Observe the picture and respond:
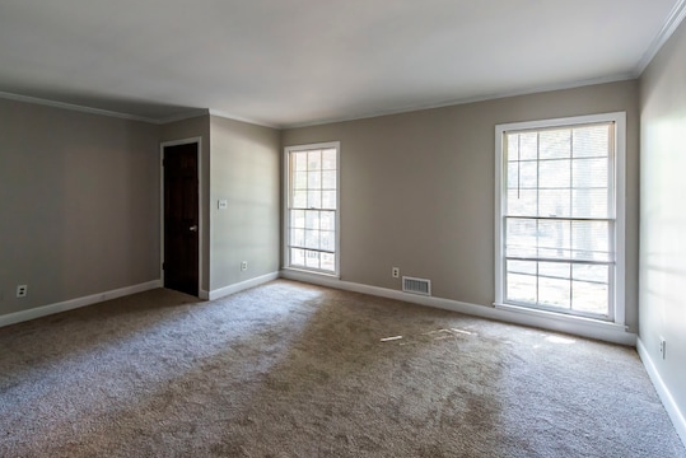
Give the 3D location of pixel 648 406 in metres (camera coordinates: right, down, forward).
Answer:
(2.04, 1.19, 2.42)

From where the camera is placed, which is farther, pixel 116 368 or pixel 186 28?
pixel 116 368

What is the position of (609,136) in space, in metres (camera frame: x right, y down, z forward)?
(2.54, -0.88, 3.42)

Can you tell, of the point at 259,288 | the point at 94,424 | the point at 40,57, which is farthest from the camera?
the point at 259,288

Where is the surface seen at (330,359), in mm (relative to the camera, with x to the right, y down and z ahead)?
(-113, 1116, 3009)

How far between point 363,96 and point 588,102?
87.0 inches

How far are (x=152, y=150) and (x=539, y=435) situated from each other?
5427 millimetres

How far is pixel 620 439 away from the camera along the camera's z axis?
2094mm

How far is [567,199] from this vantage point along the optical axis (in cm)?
362

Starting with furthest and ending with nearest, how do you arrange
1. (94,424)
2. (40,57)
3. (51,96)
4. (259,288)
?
(259,288) → (51,96) → (40,57) → (94,424)

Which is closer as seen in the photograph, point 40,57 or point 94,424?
point 94,424

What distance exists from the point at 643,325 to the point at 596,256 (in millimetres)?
703

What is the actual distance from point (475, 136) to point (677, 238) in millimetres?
2159

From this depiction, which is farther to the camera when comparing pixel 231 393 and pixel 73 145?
pixel 73 145

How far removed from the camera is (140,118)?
480cm

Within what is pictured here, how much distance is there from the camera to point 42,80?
10.6 feet

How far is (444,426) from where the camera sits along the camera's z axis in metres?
2.16

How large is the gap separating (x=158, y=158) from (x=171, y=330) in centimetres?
274

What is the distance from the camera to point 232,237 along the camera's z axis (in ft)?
16.0

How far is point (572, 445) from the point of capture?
2023mm

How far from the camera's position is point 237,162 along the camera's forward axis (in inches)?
192

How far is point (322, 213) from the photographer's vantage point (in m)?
5.39

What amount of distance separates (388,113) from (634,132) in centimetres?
254
